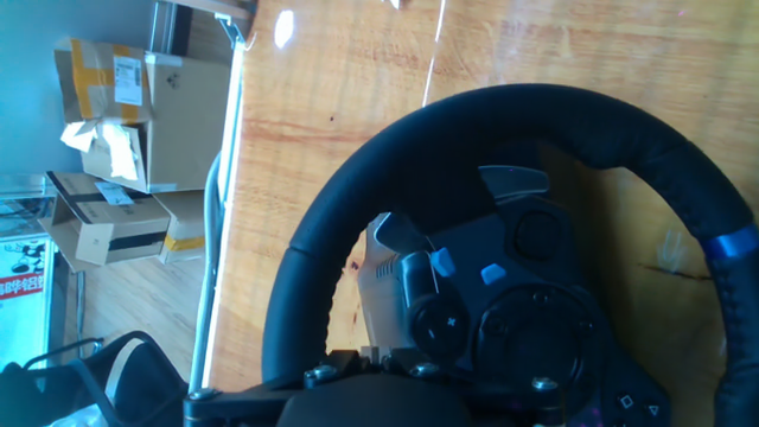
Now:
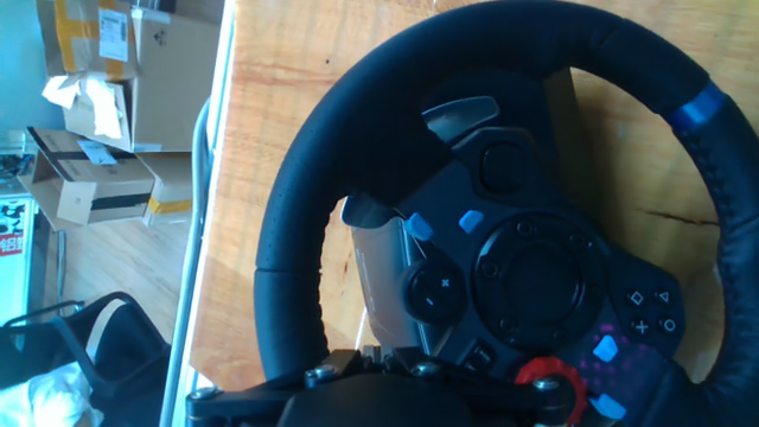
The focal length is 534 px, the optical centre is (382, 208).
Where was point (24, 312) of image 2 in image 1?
[45, 351]
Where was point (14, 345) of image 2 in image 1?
[36, 386]
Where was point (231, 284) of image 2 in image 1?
[244, 334]
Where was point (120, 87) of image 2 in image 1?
[135, 130]
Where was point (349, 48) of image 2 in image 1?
[352, 106]
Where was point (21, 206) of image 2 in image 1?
[42, 246]
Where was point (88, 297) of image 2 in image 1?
[107, 333]
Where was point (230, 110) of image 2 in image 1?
[240, 165]
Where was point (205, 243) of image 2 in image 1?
[218, 293]
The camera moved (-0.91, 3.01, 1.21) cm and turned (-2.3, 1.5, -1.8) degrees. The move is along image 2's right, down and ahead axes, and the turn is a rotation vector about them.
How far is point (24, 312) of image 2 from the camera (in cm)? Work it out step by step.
Match in image 1: (45, 351)
Lens distortion: small
With the camera's turn undone = (45, 351) rotated by (2.3, -1.5, 1.8) degrees = (24, 320)
Disparity in y = 320 − 312 = 8 px, too small to triangulate
Estimated depth ≈ 252.1 cm
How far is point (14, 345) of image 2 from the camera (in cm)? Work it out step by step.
Match in image 1: (36, 386)
Lens distortion: small
With the camera's turn undone = (36, 386) rotated by (2.3, -1.5, 1.8) degrees = (15, 354)
Disparity in y = 354 − 345 = 9 px, too small to triangulate
Estimated depth ≈ 148.7 cm
